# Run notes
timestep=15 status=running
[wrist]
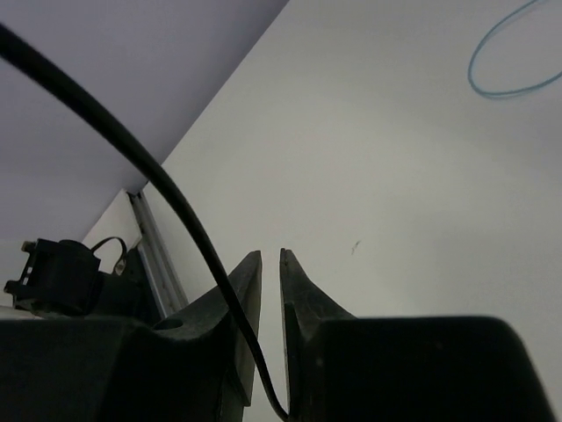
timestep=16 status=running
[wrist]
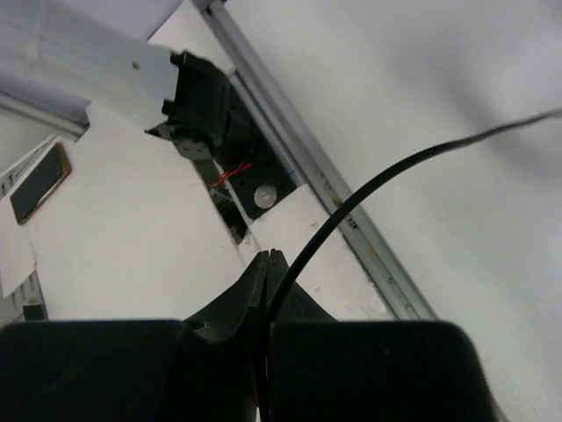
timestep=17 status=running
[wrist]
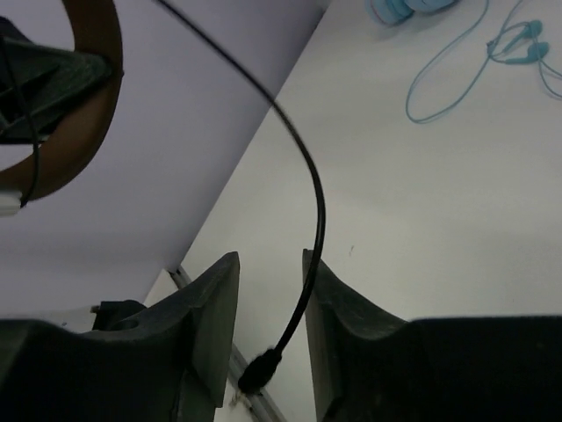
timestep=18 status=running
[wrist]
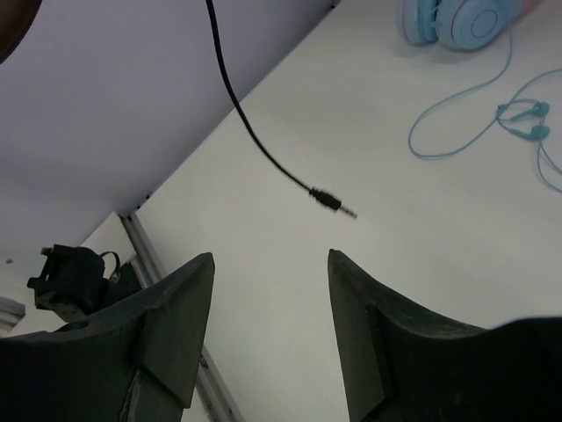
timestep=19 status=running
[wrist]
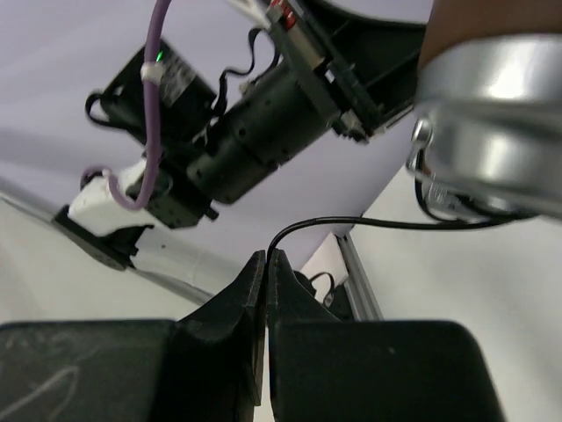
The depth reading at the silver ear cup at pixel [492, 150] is 3.1 in.
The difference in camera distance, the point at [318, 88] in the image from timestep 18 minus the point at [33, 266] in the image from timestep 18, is 7.1 in.
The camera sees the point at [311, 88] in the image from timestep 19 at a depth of 8.0 in.
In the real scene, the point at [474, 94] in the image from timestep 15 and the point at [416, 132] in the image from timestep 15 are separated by 2.2 in, point to point.
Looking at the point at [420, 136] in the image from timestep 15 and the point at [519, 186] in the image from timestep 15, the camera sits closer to the point at [519, 186] in the image from timestep 15.
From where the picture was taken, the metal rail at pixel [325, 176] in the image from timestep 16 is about 15.3 in away.
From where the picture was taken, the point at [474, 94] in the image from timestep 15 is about 11.6 in away.
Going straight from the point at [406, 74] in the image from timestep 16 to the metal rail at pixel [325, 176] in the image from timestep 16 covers 5.4 in.
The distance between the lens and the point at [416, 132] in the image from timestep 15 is 12.5 in.
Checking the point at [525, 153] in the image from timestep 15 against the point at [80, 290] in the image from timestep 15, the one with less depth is the point at [525, 153] in the image from timestep 15.
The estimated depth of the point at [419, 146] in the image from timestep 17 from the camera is 15.1 in.
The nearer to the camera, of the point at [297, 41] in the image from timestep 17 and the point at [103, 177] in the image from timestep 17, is the point at [103, 177] in the image from timestep 17.
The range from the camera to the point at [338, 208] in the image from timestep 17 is 17.3 in.
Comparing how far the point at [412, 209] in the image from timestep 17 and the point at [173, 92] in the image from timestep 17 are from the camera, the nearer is the point at [412, 209] in the image from timestep 17.
